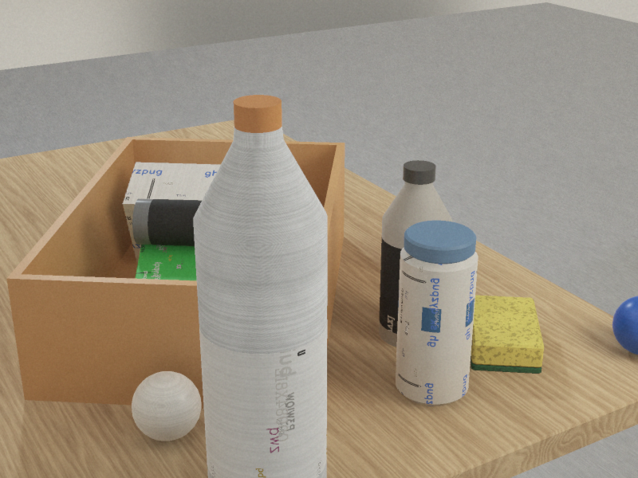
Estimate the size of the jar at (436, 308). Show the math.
Actual size ≈ 16.0 cm
Edges: (433, 405), (440, 221)
Size in pixels = √((440 - 433)² + (405 - 221)²) = 184 px
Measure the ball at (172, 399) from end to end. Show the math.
Actual size ≈ 5.5 cm
Edges: (141, 430), (191, 381)
Size in pixels = √((191 - 141)² + (430 - 381)²) = 70 px
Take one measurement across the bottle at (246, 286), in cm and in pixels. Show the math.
Actual size ≈ 8.5 cm
Edges: (197, 286), (326, 286)
Size in pixels = 326 - 197 = 129 px
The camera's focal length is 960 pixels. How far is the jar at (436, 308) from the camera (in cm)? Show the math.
Depth = focal length · actual size / size in pixels = 960 · 16.0 / 184 = 83.5 cm
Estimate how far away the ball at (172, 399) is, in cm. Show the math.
Depth = focal length · actual size / size in pixels = 960 · 5.5 / 70 = 75.4 cm
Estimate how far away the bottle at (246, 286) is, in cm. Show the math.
Depth = focal length · actual size / size in pixels = 960 · 8.5 / 129 = 63.3 cm
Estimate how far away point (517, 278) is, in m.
1.071
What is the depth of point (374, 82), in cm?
487.2
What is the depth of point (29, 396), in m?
0.848
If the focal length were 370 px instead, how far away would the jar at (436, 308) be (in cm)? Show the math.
Depth = focal length · actual size / size in pixels = 370 · 16.0 / 184 = 32.2 cm
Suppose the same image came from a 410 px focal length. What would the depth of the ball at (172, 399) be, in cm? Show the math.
Depth = focal length · actual size / size in pixels = 410 · 5.5 / 70 = 32.2 cm
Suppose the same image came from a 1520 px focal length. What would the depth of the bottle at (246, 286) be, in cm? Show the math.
Depth = focal length · actual size / size in pixels = 1520 · 8.5 / 129 = 100.2 cm
